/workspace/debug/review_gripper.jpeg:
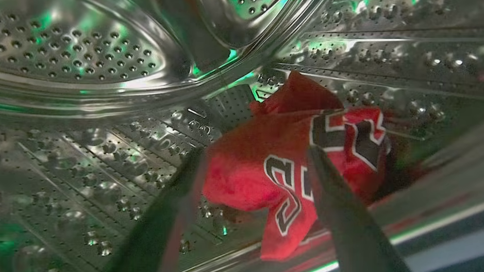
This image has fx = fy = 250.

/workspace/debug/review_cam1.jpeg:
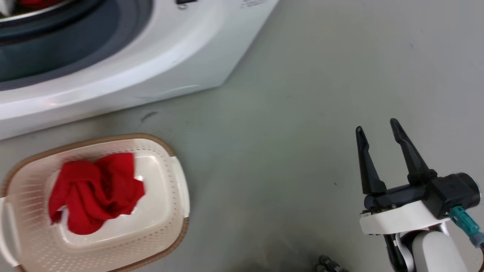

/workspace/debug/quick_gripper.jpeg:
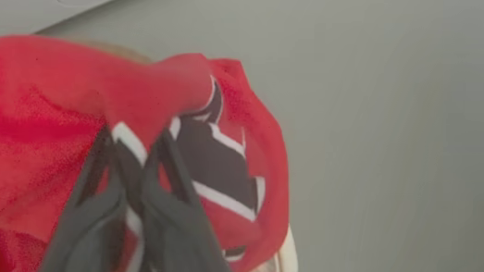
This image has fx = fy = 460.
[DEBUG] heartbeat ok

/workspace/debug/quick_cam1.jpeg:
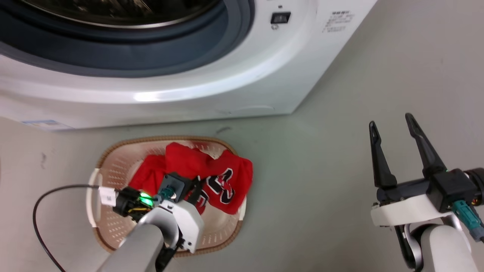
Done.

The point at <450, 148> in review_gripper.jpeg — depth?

15.0 centimeters

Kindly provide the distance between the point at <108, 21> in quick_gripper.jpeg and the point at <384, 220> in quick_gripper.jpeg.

30.4 centimeters

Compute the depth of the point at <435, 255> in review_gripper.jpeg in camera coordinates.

13.4 centimeters

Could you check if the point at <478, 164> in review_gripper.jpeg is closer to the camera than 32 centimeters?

yes

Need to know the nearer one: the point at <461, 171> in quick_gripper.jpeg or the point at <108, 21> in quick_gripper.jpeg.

the point at <108, 21> in quick_gripper.jpeg

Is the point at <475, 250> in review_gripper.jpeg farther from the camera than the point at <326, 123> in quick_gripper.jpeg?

no

